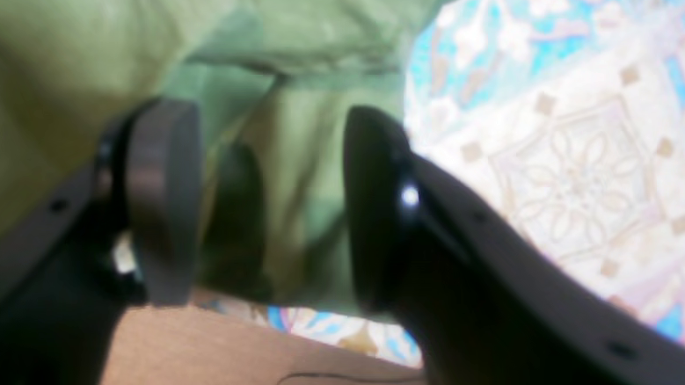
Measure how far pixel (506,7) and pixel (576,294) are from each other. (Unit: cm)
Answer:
15.2 cm.
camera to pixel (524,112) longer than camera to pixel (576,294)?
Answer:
Yep.
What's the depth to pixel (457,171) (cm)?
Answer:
20.1 cm.
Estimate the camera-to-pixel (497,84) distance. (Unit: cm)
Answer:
19.7 cm.
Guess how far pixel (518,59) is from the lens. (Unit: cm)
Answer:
19.6 cm.
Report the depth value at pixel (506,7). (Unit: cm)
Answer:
19.1 cm.
